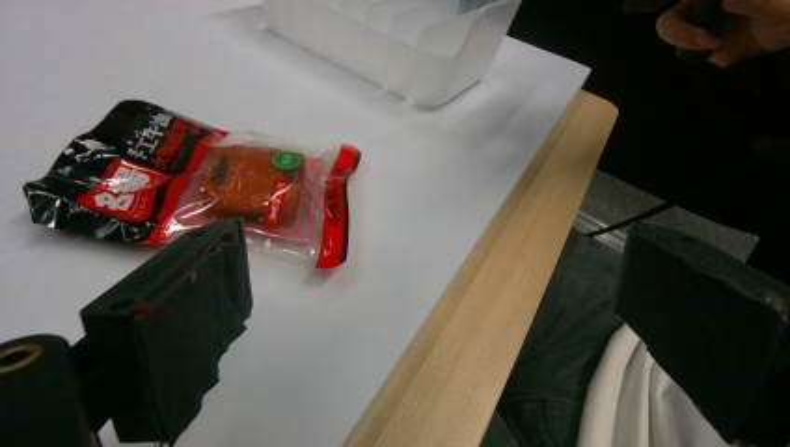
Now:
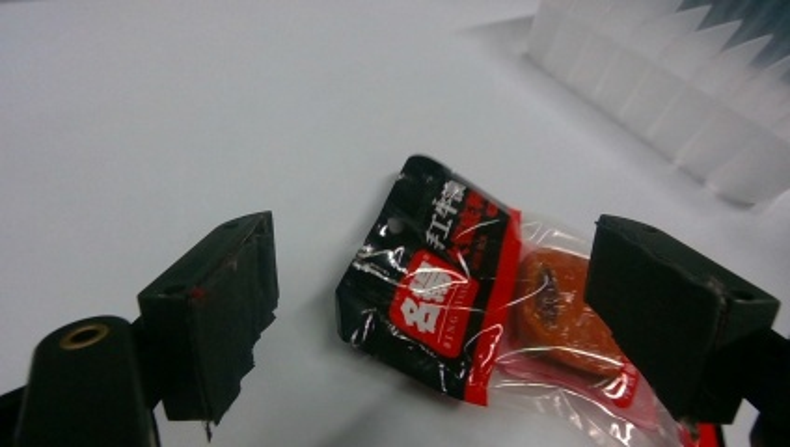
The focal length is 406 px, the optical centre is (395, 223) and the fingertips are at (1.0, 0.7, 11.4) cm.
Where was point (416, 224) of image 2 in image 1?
[119, 144]
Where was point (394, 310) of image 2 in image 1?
[85, 198]
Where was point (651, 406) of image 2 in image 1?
[310, 225]
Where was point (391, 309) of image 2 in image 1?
[82, 198]
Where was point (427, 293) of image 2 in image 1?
[126, 187]
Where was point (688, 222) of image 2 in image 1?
[384, 124]
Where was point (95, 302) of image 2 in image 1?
out of view
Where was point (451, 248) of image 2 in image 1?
[155, 158]
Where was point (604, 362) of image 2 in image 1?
[258, 200]
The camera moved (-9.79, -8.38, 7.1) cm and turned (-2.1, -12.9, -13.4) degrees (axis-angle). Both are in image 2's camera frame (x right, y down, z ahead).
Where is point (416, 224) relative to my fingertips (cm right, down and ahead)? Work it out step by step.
Same point in image 1: (119, 144)
Lens distortion: small
Without the rotation = (119, 144) rotated by (2.1, 12.9, 13.4) degrees = (258, 92)
Shift in x = 258 − 416 = -158 px
Pixels from centre = 258 − 395 = -137 px
Depth = (focal length × move right − pixels from centre × move ahead) / shift = (406 × (-9.79) − (-137) × 7.1) / (-158) = (-3974.74 − (-972.7)) / (-158) = -3002.04 / (-158) = 19.0 cm
Right of the camera = (x − centre x) × depth / focal length = (416 − 395) × 19.0 / 406 = 1.0 cm
Down from the camera = (y − centre y) × depth / focal length = (224 − 223) × 19.0 / 406 = 0.0 cm
From the fingertips = (right, down, depth) − fingertips = (1.0, 0.0, 19.0) − (1.0, 0.7, 11.4) = (0.0, -0.7, 7.6) cm
Between the fingers? no
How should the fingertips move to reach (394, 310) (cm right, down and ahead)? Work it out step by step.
Same point in image 1: (85, 198)
Lens distortion: small
Without the rotation = (85, 198) rotated by (2.1, 12.9, 13.4) degrees = (222, 134)
Shift in y = 134 − 310 = -176 px
Pixels from centre = 134 − 223 = -89 px
Depth = (focal length × move down − pixels from centre × move ahead) / shift = (406 × (-8.38) − (-89) × 7.1) / (-176) = (-3402.28 − (-631.9)) / (-176) = -2770.38 / (-176) = 15.7 cm
Right of the camera = (x − centre x) × depth / focal length = (394 − 395) × 15.7 / 406 = 0.0 cm
Down from the camera = (y − centre y) × depth / focal length = (310 − 223) × 15.7 / 406 = 3.4 cm
From the fingertips = (right, down, depth) − fingertips = (0.0, 3.4, 15.7) − (1.0, 0.7, 11.4) = (-1.0, 2.7, 4.3) cm
Between the fingers? no
